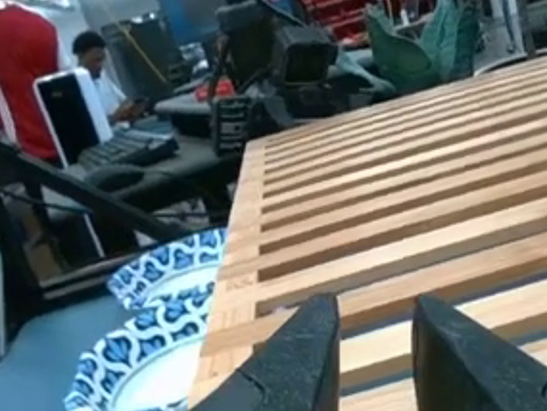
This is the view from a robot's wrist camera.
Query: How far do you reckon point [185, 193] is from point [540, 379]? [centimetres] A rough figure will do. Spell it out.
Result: one hundred twenty-four centimetres
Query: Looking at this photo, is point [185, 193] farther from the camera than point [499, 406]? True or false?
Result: true
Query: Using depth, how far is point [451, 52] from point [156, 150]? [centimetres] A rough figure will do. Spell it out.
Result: eighty-eight centimetres
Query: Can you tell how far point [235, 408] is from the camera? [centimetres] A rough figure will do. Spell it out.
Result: seven centimetres
